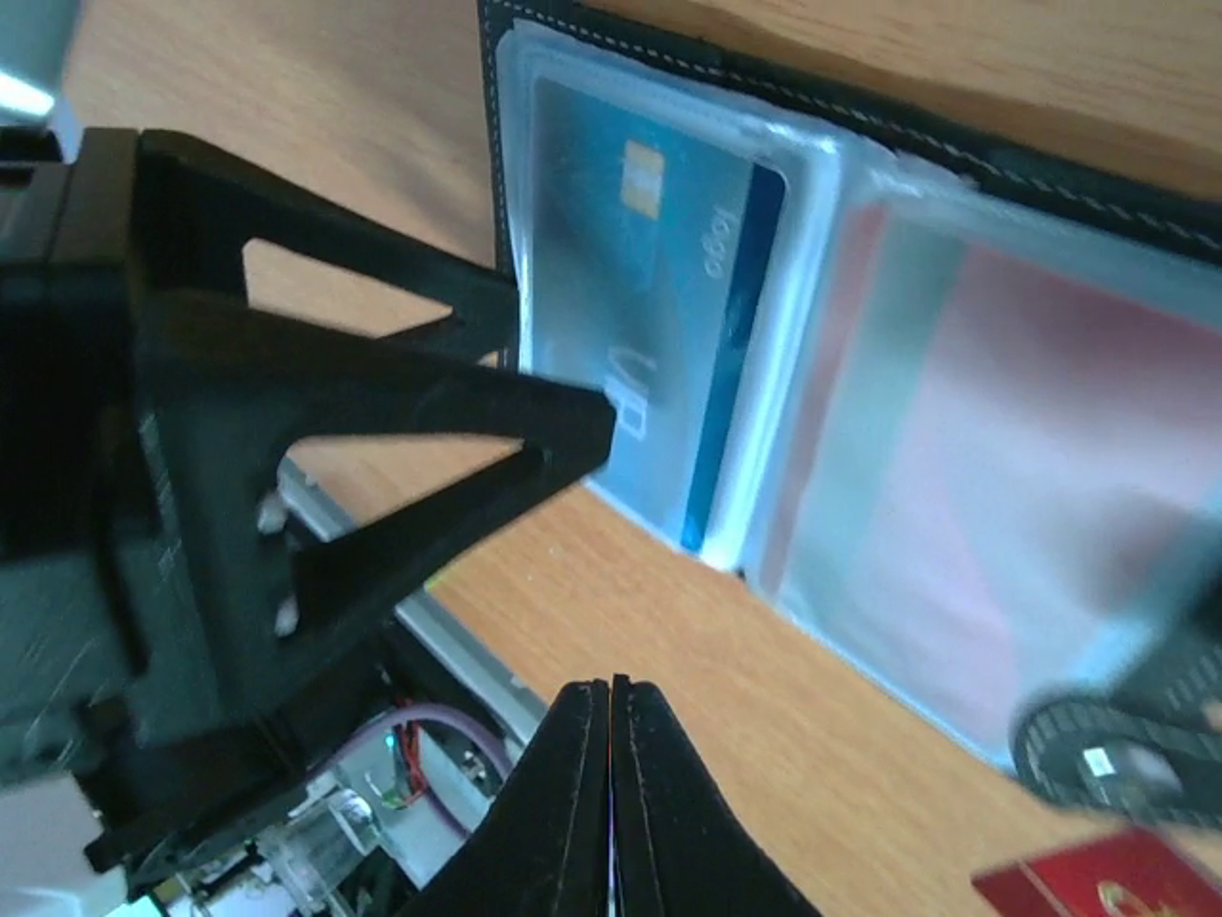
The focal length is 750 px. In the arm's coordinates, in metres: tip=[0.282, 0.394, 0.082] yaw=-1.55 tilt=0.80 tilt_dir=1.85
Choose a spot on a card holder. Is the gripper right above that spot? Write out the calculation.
Card holder: pixel (961, 453)
Spot straight below the gripper: (858, 504)
Offset right in the picture ≈ 0.013 m
Offset up in the picture ≈ 0.018 m
Picture right, in the arm's axes = (cos(yaw), sin(yaw)) = (cos(-1.55), sin(-1.55)) = (0.021, -1.000)
Picture up, in the arm's axes = (-sin(yaw), cos(yaw)) = (1.000, 0.021)
Move = offset right × picture right + offset up × picture up = 0.013 × (0.021, -1.000) + 0.018 × (1.000, 0.021) = (0.018, -0.013) m
Target = tip + move = (0.282, 0.394) + (0.018, -0.013) = (0.300, 0.381) m
Length of the move = √(0.018² + (-0.013)²) = 0.022 m
Lined up (within 0.02 m)? 0.022 ≥ 0.02, so no
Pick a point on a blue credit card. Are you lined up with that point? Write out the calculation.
Blue credit card: pixel (655, 224)
Spot straight below the gripper: (858, 504)
Offset right in the picture ≈ -0.046 m
Offset up in the picture ≈ 0.038 m
Picture right, in the arm's axes = (cos(yaw), sin(yaw)) = (cos(-1.55), sin(-1.55)) = (0.021, -1.000)
Picture up, in the arm's axes = (-sin(yaw), cos(yaw)) = (1.000, 0.021)
Move = offset right × picture right + offset up × picture up = -0.046 × (0.021, -1.000) + 0.038 × (1.000, 0.021) = (0.037, 0.047) m
Target = tip + move = (0.282, 0.394) + (0.037, 0.047) = (0.319, 0.441) m
Length of the move = √(0.037² + 0.047²) = 0.060 m
Lined up (within 0.02 m)? 0.060 ≥ 0.02, so no
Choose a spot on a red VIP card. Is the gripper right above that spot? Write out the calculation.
Red VIP card: pixel (1131, 874)
Spot straight below the gripper: (858, 504)
Offset right in the picture ≈ 0.061 m
Offset up in the picture ≈ -0.058 m
Picture right, in the arm's axes = (cos(yaw), sin(yaw)) = (cos(-1.55), sin(-1.55)) = (0.021, -1.000)
Picture up, in the arm's axes = (-sin(yaw), cos(yaw)) = (1.000, 0.021)
Move = offset right × picture right + offset up × picture up = 0.061 × (0.021, -1.000) + (-0.058) × (1.000, 0.021) = (-0.057, -0.062) m
Target = tip + move = (0.282, 0.394) + (-0.057, -0.062) = (0.225, 0.332) m
Length of the move = √((-0.057)² + (-0.062)²) = 0.084 m
Lined up (within 0.02 m)? 0.084 ≥ 0.02, so no
